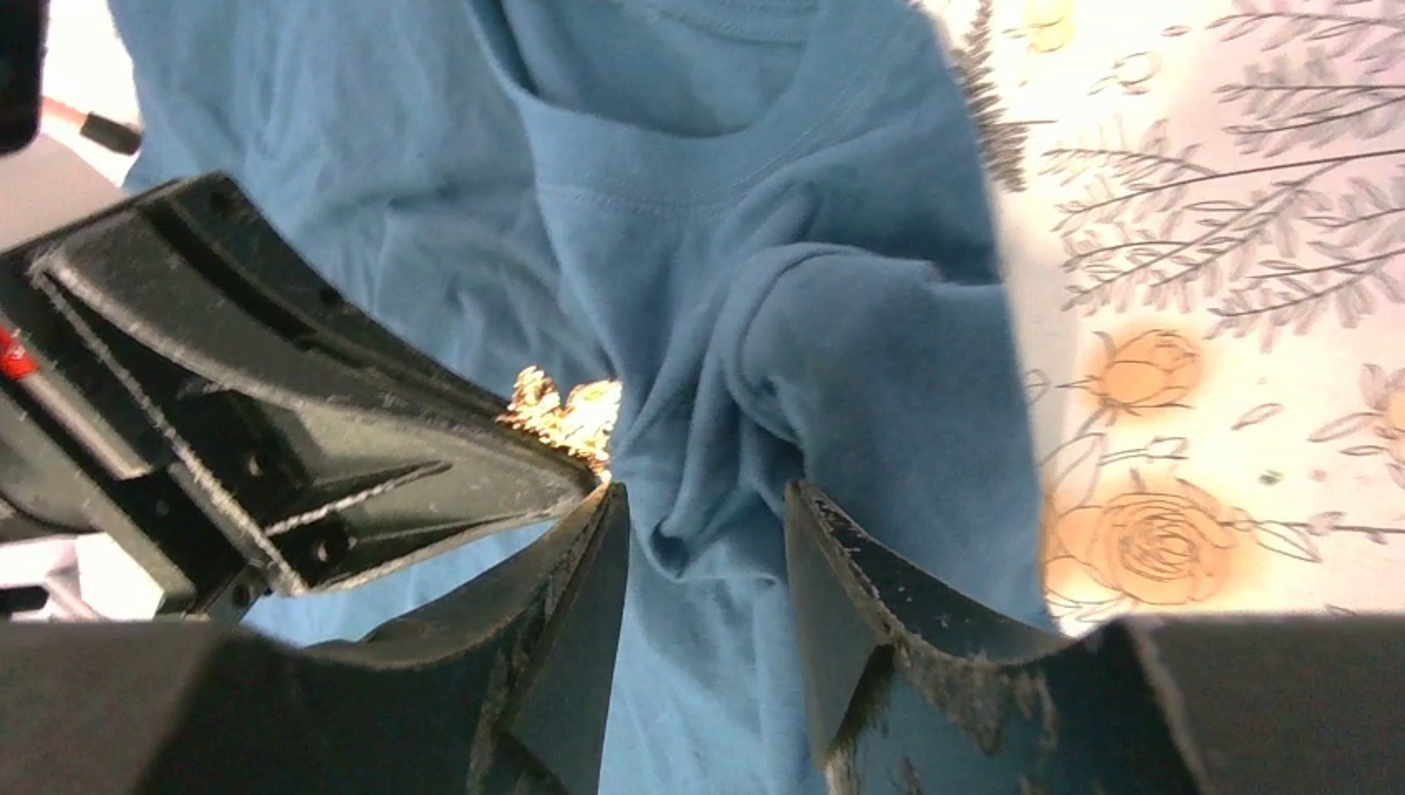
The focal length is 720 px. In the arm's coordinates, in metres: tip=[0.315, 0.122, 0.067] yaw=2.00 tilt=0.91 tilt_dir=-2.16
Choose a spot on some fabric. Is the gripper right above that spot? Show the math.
Fabric: pixel (646, 191)
Going straight down, the gripper lands at: (794, 460)
Error right in the image ≈ -0.053 m
Error up in the image ≈ 0.072 m
Image right, in the arm's axes = (cos(yaw), sin(yaw)) = (cos(2.00), sin(2.00)) = (-0.416, 0.909)
Image up, in the arm's axes = (-sin(yaw), cos(yaw)) = (-0.909, -0.416)
Move = error right × image right + error up × image up = -0.053 × (-0.416, 0.909) + 0.072 × (-0.909, -0.416) = (-0.043, -0.078) m
Goal = tip + move = (0.315, 0.122) + (-0.043, -0.078) = (0.272, 0.044) m
Distance to move = √((-0.043)² + (-0.078)²) = 0.089 m
Lined up (within 0.02 m)? 0.089 ≥ 0.02, so no
